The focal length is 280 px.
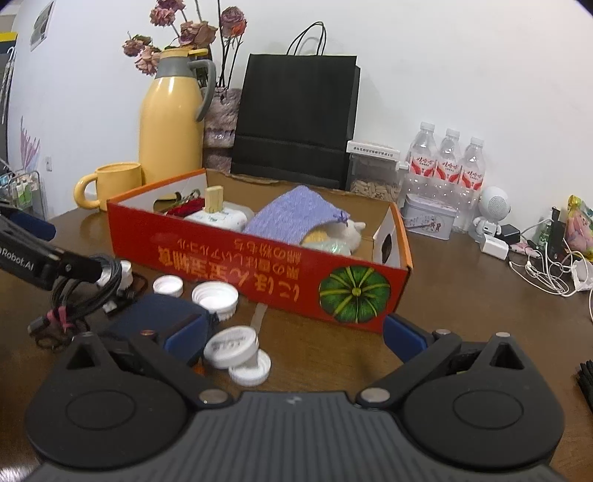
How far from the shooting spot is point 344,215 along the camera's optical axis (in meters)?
0.323

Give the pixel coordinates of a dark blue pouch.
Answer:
[159, 315]

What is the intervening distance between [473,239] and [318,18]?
64.4 cm

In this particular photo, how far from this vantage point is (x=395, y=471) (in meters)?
0.033

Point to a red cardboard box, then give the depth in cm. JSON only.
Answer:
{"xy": [259, 256], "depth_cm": 23.0}

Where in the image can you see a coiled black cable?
[85,293]

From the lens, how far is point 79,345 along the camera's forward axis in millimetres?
66

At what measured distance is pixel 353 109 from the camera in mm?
508

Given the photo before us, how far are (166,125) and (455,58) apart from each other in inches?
25.71

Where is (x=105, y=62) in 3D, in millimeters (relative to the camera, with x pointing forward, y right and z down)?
(704, -751, -734)

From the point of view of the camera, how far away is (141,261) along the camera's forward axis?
0.279m

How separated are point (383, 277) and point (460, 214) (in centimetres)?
46.8

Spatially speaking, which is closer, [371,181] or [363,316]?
[363,316]

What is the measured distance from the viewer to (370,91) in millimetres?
549

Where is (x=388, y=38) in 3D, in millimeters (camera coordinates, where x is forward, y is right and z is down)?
(482, 218, -492)

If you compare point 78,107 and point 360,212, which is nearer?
point 360,212

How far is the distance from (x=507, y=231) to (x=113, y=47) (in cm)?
142.7

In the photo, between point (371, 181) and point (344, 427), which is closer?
point (344, 427)

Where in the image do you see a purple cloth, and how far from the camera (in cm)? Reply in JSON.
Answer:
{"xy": [292, 219], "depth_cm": 30.4}

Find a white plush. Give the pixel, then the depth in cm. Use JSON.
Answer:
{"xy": [350, 232], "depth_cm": 35.4}

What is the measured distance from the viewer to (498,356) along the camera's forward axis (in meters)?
0.072

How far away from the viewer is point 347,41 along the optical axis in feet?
1.682
